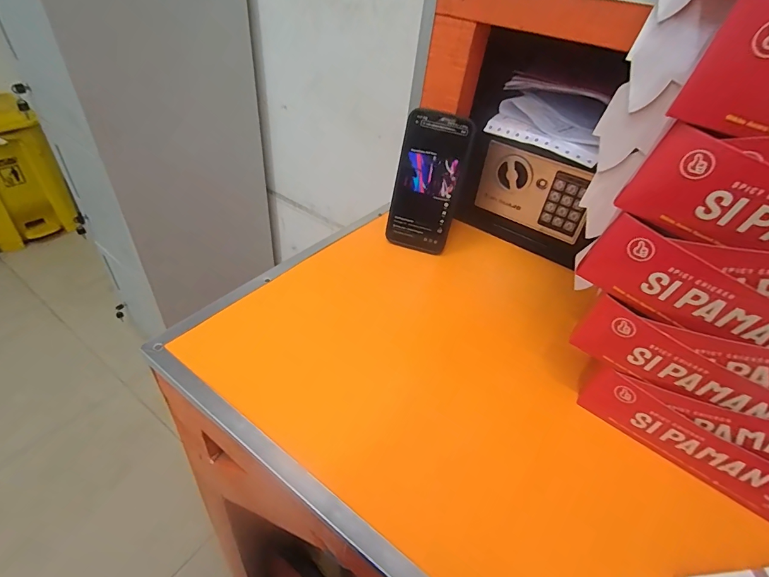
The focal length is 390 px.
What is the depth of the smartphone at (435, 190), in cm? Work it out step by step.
Opposite edges: (444, 112), (415, 249)
True size parallel to the image plane ≈ 17.9 cm
Size in the image = √((444 - 415)² + (249 - 112)²) = 140 px
Depth = focal length · true size / size in the image = 390 · 17.9 / 140 = 49.9 cm
